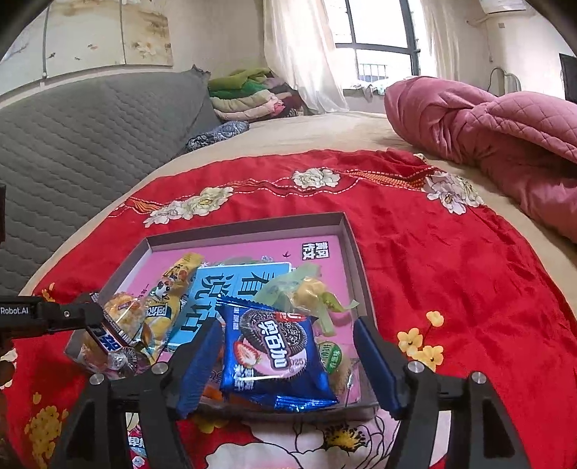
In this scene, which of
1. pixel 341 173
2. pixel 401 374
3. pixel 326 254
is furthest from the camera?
pixel 341 173

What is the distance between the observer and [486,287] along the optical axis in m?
0.179

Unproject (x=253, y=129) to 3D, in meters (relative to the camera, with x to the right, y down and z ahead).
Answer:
(-0.209, -0.644, 1.318)

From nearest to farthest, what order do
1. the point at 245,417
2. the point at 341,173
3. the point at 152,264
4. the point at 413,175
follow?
1. the point at 245,417
2. the point at 152,264
3. the point at 413,175
4. the point at 341,173

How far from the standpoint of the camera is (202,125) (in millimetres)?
1412

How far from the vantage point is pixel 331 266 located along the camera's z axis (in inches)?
9.65

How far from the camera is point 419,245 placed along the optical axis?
24.6 centimetres

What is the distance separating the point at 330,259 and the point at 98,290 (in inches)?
12.83

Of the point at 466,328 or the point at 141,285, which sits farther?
the point at 141,285

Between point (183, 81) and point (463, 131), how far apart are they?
1.601 m

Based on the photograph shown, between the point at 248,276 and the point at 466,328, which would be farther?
the point at 248,276

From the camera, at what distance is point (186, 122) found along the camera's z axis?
47.77 inches

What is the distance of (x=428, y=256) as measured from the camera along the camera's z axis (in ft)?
0.749

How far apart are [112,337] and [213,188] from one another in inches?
15.72

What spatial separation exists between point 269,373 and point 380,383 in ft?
0.184

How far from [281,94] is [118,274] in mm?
2239

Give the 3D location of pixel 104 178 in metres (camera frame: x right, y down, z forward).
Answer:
(-0.685, -0.233, 0.660)

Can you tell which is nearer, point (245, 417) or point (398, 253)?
point (245, 417)

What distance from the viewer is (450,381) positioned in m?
0.058

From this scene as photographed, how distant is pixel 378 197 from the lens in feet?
1.146

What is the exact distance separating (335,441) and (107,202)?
933mm

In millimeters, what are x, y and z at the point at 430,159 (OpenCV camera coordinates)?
(401, -225, 555)

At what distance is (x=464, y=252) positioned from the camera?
22.7 centimetres
